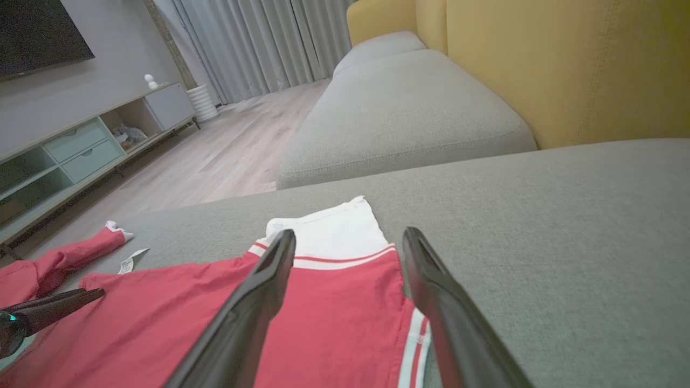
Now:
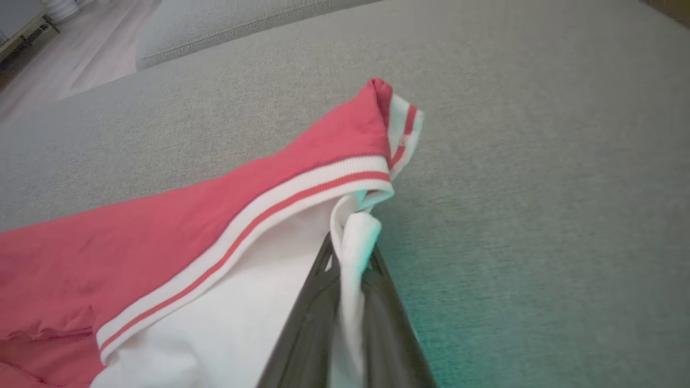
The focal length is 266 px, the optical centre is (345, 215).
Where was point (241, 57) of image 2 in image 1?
[399, 199]
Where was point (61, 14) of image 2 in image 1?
[204, 117]
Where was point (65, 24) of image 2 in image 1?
[205, 123]
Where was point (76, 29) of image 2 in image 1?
[213, 128]
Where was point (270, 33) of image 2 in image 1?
[418, 177]
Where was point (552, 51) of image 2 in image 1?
out of view
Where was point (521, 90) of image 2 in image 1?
out of view
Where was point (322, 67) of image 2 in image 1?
[491, 226]
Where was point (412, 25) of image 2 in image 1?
[574, 192]
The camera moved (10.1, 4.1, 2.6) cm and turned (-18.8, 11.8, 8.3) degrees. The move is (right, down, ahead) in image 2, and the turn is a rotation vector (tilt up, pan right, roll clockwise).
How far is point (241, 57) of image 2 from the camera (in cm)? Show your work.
Match in image 1: (399, 199)
Lens distortion: small
Corrected for the turn = (399, 199) rotated by (18.8, -11.8, -8.3) degrees = (336, 103)
Parallax in x = 336 − 241 = 95 px
Pixels from centre = 336 − 345 = -9 px
Depth = (focal length × move right − pixels from centre × move ahead) / parallax = (266 × 10.1 − (-9) × 2.6) / 95 = (2686.6 − (-23.4)) / 95 = 2710 / 95 = 28.5 cm
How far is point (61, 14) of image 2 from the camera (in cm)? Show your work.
Match in image 1: (204, 117)
Lens distortion: too large to triangulate
Estimated depth ≈ 215.1 cm
